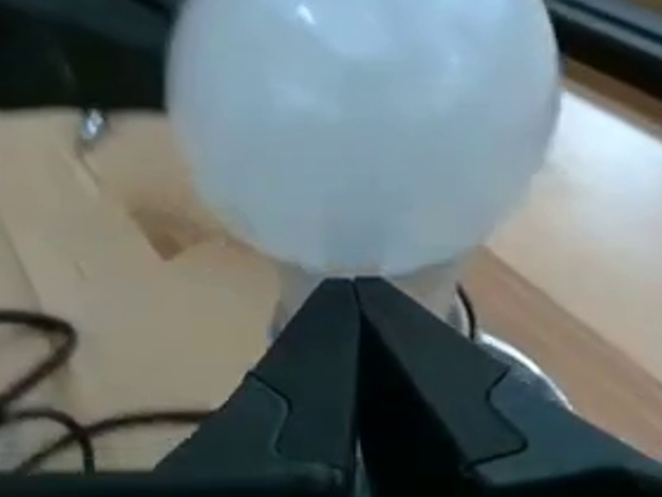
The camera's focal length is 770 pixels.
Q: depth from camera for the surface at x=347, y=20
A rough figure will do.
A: 0.10 m
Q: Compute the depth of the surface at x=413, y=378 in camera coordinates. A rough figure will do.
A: 0.08 m
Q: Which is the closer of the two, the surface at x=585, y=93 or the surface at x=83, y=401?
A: the surface at x=83, y=401
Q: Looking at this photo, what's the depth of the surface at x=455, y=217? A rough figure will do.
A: 0.12 m
